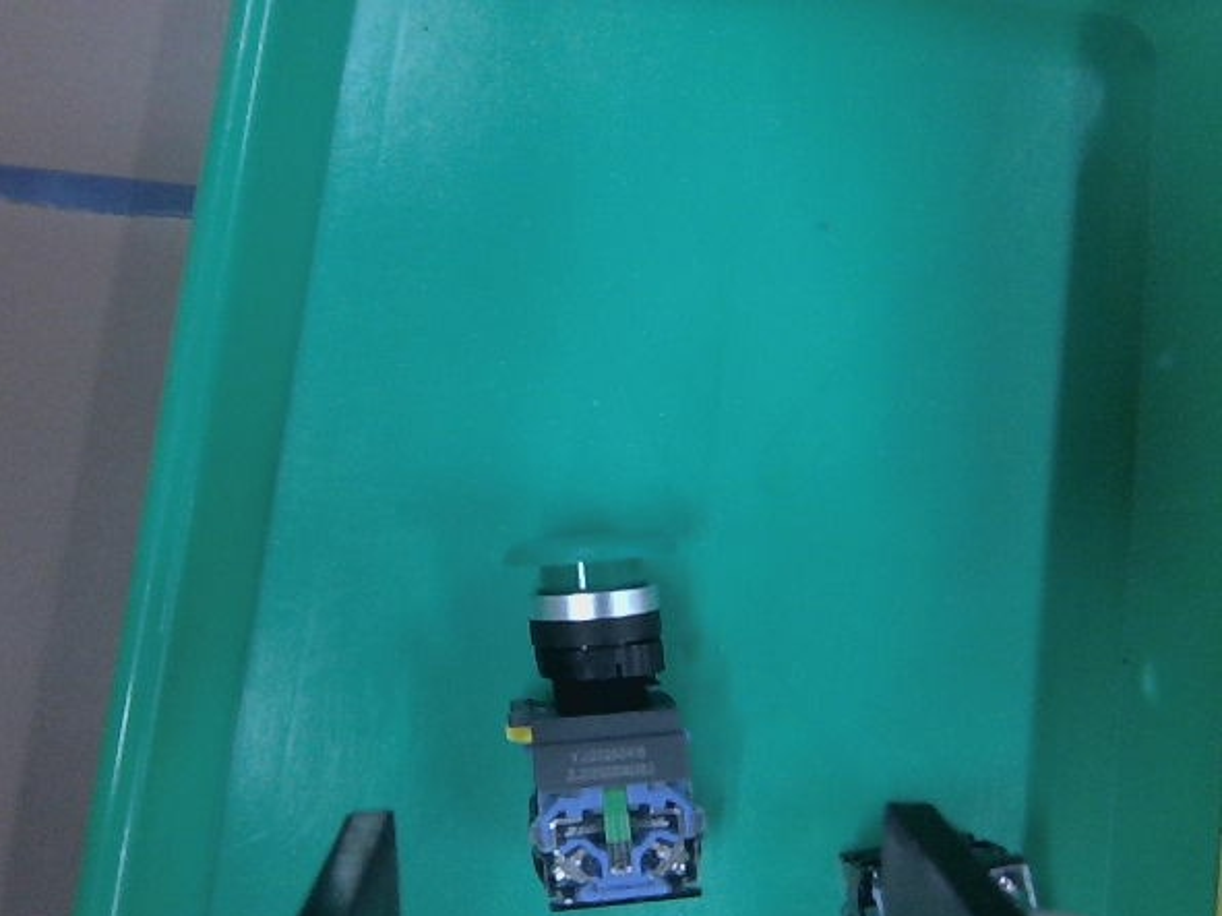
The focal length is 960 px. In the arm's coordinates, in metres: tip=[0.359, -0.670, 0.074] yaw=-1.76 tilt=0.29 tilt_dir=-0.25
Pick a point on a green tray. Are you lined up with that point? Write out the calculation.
Green tray: at (823, 294)
Spot straight below the gripper: (619, 805)
Gap right in the picture: about 0.057 m
Gap up in the picture: about 0.119 m
Picture right, in the arm's axes = (cos(yaw), sin(yaw)) = (cos(-1.76), sin(-1.76)) = (-0.188, -0.982)
Picture up, in the arm's axes = (-sin(yaw), cos(yaw)) = (0.982, -0.188)
Move = gap right * picture right + gap up * picture up = 0.057 * (-0.188, -0.982) + 0.119 * (0.982, -0.188) = (0.106, -0.078) m
New position = tip + move = (0.359, -0.670) + (0.106, -0.078) = (0.465, -0.748) m
Length of the move = sqrt(0.106^2 + (-0.078)^2) = 0.132 m
Lined up (within 0.02 m)? 0.132 >= 0.02, so no
